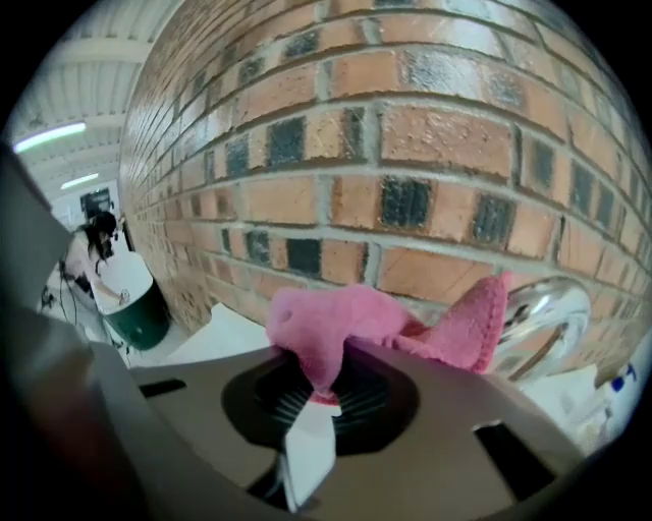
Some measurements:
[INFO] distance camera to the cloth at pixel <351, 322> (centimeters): 9
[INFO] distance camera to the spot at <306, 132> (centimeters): 12
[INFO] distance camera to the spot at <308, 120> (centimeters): 11
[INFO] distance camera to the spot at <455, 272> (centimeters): 12
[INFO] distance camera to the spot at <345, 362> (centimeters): 8
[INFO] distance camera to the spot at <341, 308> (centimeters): 10
